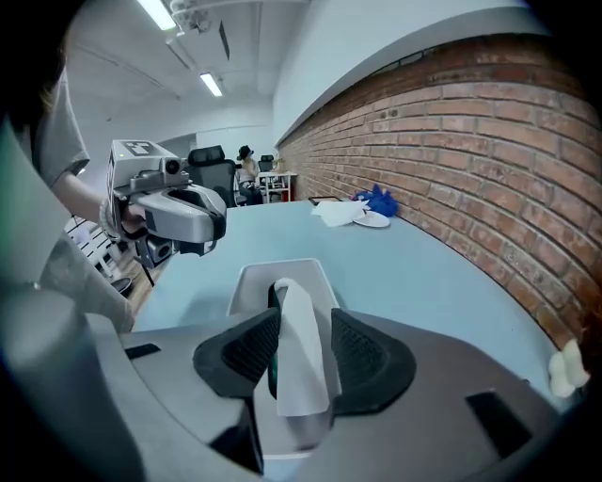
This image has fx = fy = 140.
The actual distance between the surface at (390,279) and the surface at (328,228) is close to 23.8 cm.
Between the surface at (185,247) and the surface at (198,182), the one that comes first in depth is the surface at (185,247).
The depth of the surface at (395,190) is 53.1 cm.
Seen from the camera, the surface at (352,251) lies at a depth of 32.8 cm.
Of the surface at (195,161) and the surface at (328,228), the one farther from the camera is the surface at (195,161).
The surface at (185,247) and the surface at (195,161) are 141.9 cm apart.
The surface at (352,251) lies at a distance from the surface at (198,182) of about 145.9 cm.
